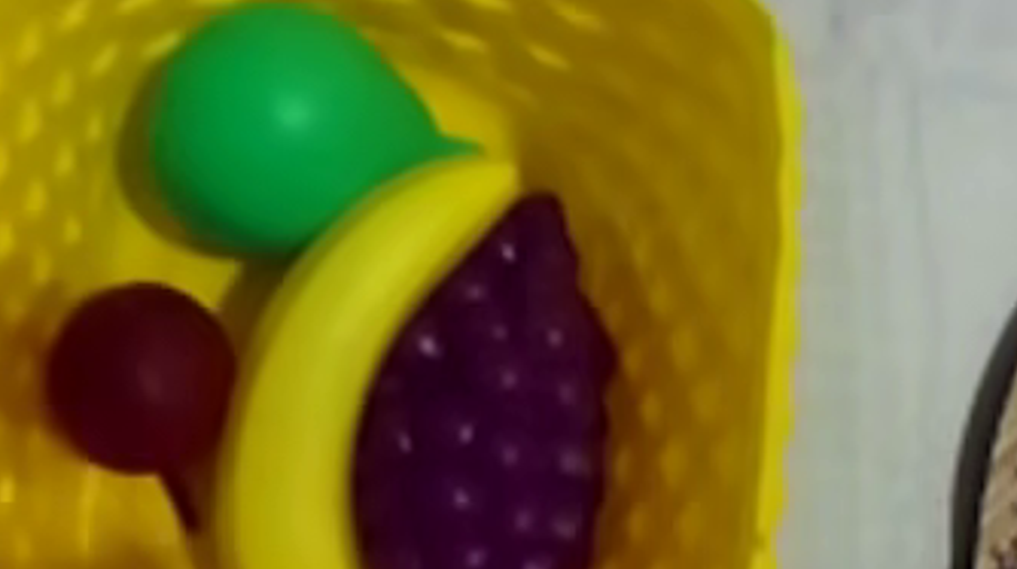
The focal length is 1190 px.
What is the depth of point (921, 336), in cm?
34.7
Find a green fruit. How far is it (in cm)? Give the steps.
Pixel: (290, 117)
Endpoints: (163, 190), (382, 58)
Size in the image = sqrt((382 - 163)^2 + (190 - 58)^2) = 256 px
Physical size: about 6.8 cm
Distance = focal length * physical size / size in the image = 1190 * 6.8 / 256 = 31.6 cm
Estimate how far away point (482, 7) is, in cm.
30.0
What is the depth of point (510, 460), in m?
0.287
